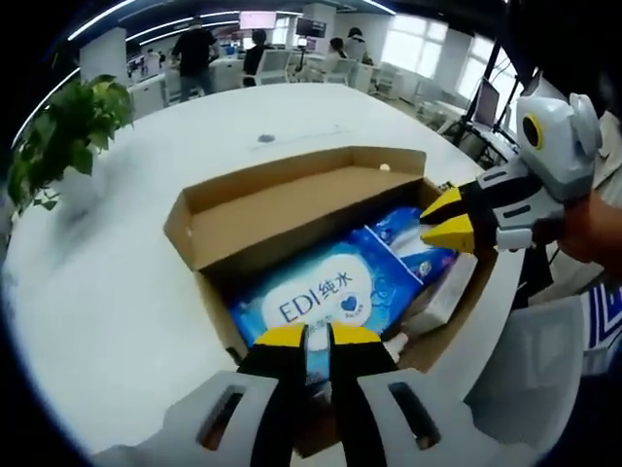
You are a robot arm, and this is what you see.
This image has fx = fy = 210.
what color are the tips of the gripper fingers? The gripper fingertips are yellow.
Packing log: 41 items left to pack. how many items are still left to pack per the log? 41 items
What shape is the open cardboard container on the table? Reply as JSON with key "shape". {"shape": "rectangular"}
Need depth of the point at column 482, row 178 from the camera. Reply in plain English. Close to 14.4 cm.
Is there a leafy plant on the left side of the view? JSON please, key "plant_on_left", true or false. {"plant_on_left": true}
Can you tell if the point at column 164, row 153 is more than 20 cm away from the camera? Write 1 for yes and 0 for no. 1
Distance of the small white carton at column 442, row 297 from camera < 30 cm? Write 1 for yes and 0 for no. 1
